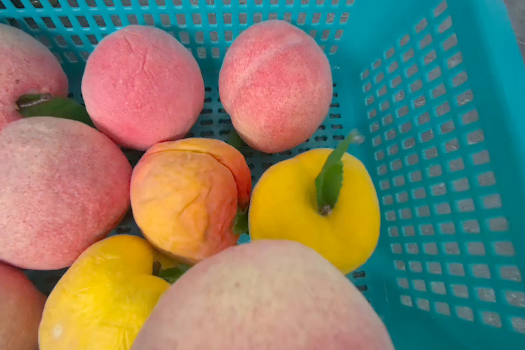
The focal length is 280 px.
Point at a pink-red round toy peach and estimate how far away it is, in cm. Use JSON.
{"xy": [142, 80], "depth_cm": 15.6}
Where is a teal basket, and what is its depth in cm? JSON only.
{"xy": [474, 280], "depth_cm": 14.7}
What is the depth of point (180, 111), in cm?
17.5
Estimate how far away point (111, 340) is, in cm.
12.2
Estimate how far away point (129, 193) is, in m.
0.166
